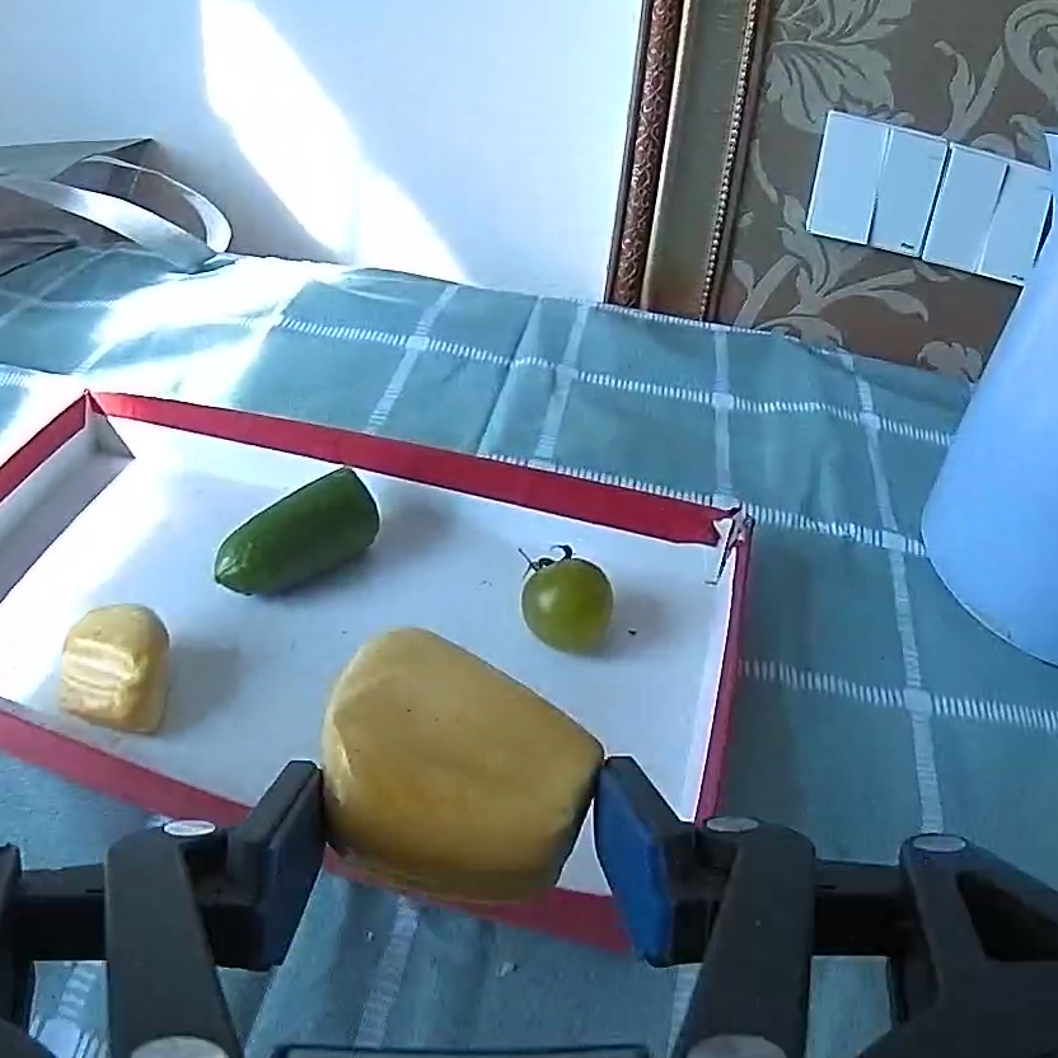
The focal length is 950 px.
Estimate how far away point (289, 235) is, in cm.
79.6
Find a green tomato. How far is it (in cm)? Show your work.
Position in the image: (570, 599)
Opposite edges: (524, 582), (611, 617)
Apparent size = sqrt((611 - 524)**2 + (617 - 582)**2) = 94 px
True size ~ 3.5 cm
Depth = focal length * true size / apparent size = 950 * 3.5 / 94 = 35.4 cm
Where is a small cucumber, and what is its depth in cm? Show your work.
Position in the image: (323, 525)
Opposite edges: (215, 579), (373, 500)
Apparent size = sqrt((373 - 215)**2 + (579 - 500)**2) = 177 px
True size ~ 7.0 cm
Depth = focal length * true size / apparent size = 950 * 7.0 / 177 = 37.6 cm
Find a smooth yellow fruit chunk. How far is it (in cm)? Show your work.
Position in the image: (457, 777)
Opposite edges: (400, 884), (495, 669)
Apparent size = sqrt((495 - 400)**2 + (884 - 669)**2) = 235 px
True size ~ 3.6 cm
Depth = focal length * true size / apparent size = 950 * 3.6 / 235 = 14.6 cm
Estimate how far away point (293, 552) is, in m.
0.368
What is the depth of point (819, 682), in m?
0.363
